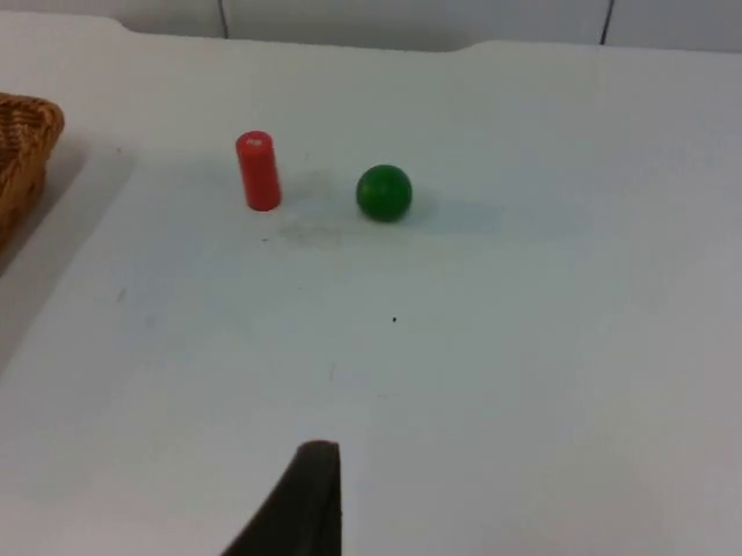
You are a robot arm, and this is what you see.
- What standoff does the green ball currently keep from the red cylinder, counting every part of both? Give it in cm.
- 6.4cm
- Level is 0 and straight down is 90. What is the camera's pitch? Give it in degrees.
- 48°
